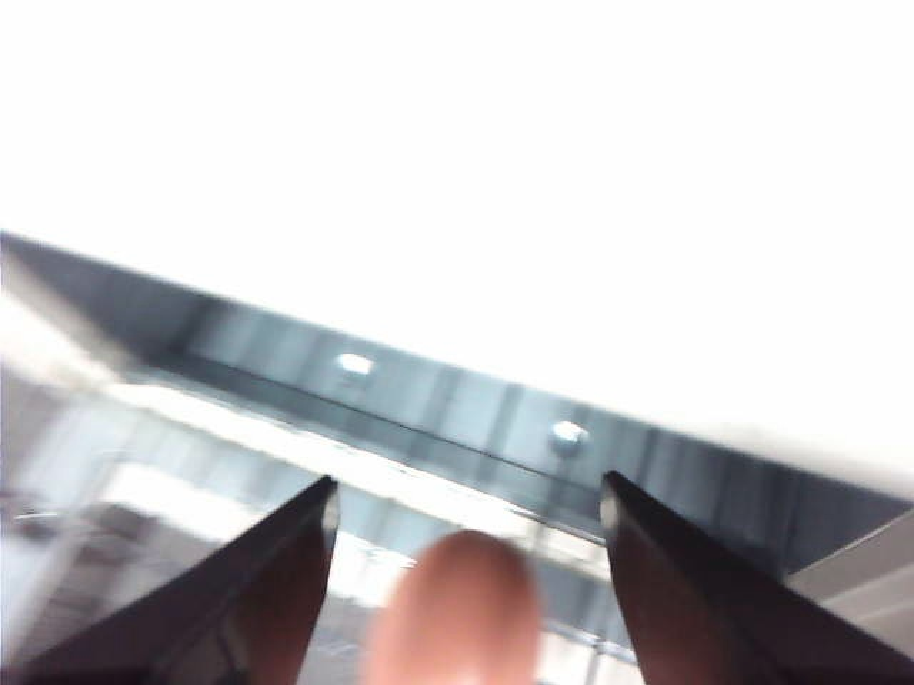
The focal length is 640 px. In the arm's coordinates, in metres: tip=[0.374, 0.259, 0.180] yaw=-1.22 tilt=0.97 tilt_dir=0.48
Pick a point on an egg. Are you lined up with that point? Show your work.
Egg: pixel (457, 615)
Where the gripper would land if it went straight down: (473, 495)
Error right in the picture ≈ -0.012 m
Error up in the picture ≈ -0.013 m
Picture right, in the arm's axes = (cos(yaw), sin(yaw)) = (cos(-1.22), sin(-1.22)) = (0.344, -0.939)
Picture up, in the arm's axes = (-sin(yaw), cos(yaw)) = (0.939, 0.344)
Move = error right * picture right + error up * picture up = -0.012 * (0.344, -0.939) + (-0.013) * (0.939, 0.344) = (-0.016, 0.007) m
New position = tip + move = (0.374, 0.259) + (-0.016, 0.007) = (0.358, 0.266) m
Distance to move = sqrt((-0.016)^2 + 0.007^2) = 0.017 m
Lined up (within 0.02 m)? 0.017 < 0.02, so yes
